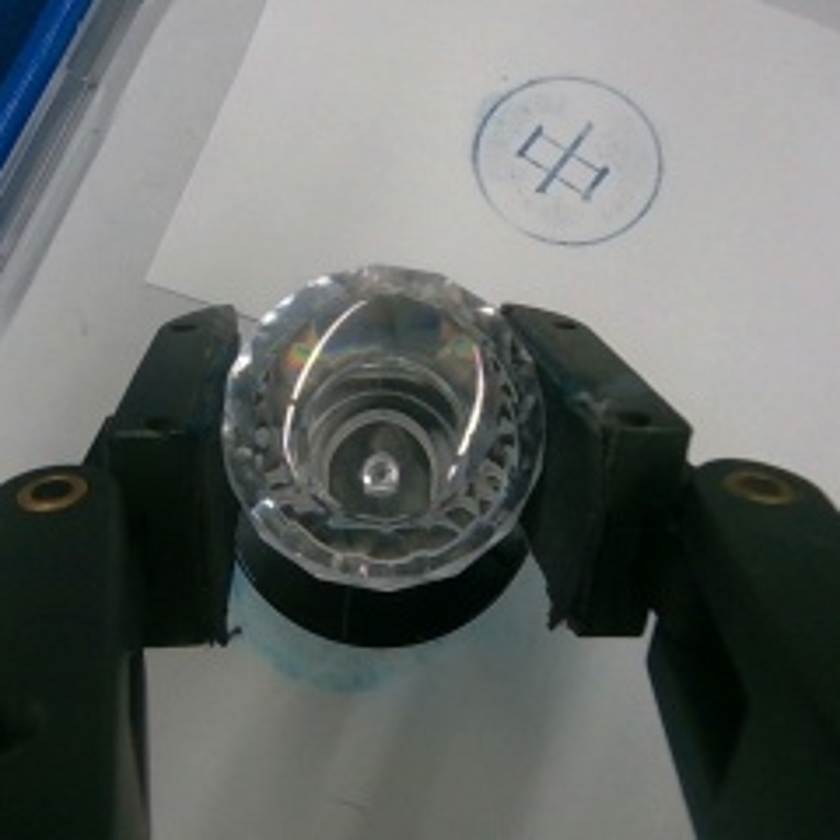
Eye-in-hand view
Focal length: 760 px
**Question:** If the camera were centred on the crystal knob and should pan to centre the stamp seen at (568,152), which pan direction would be an error, right or left?
A. right B. left
**Answer:** B.

**Question:** Which side of the crystal knob would I tap, left or right as seen in the image, to move it farther from the stamp?
A. right B. left
**Answer:** A.

**Question:** Would the crystal knob need a longer hook than the stamp to pull it in to the camera?
A. no B. yes
**Answer:** A.

**Question:** Imagine walking toward the camera from a point far beyond both objects along its line of sight. Which would you reach second, the crystal knob or the stamp?
A. the stamp B. the crystal knob
**Answer:** B.

